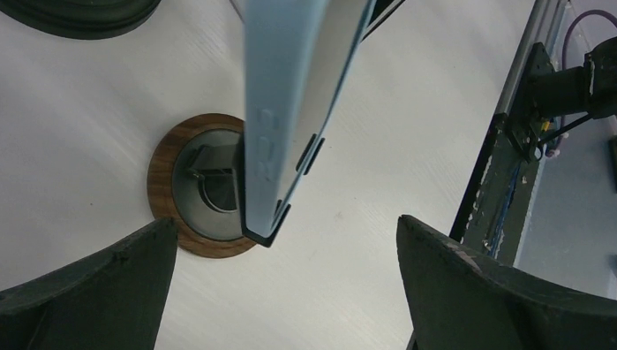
depth from camera for the point at 542,82
Give it in mm.
Somewhere near 543 mm.
Is the point at 565,285 further away from the camera than the point at 404,212? Return a boolean.
true
need distance the point at 565,285 to the point at 50,317
Give it in mm.
Roughly 707 mm.
Please report the distance between the lens and the point at 291,339. Give it in mm.
It's roughly 275 mm from the lens.
From where the camera sits, does the point at 613,284 lie nearer than the point at 363,332? Return a boolean.
false
I want to know how far the point at 50,317 is from the camera. Give it in mm.
It's about 68 mm away.
